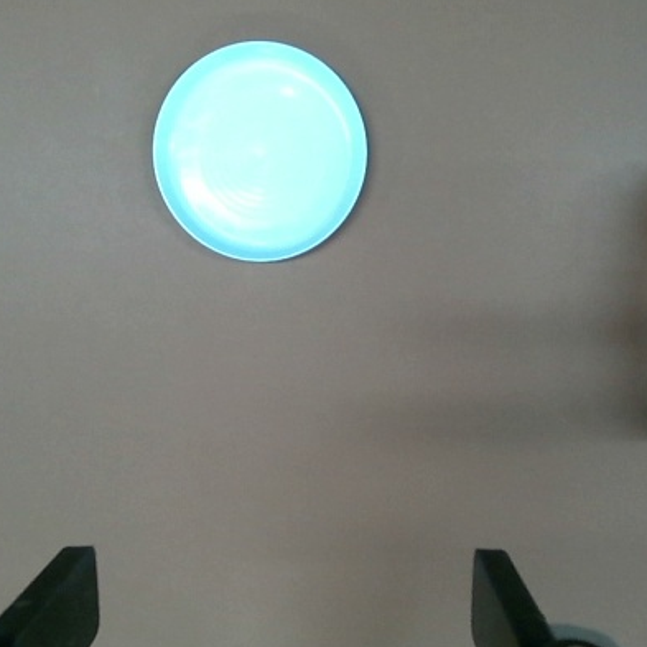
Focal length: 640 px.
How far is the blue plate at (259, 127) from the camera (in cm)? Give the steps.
Actual size ~ 18.6 cm
Edges: (260, 41), (260, 260)
Size in the image = 260 - 41 = 219 px
Distance from the camera = focal length * actual size / size in the image = 640 * 18.6 / 219 = 54.4 cm
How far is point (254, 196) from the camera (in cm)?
57.0
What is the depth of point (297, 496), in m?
0.618
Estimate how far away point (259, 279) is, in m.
0.586
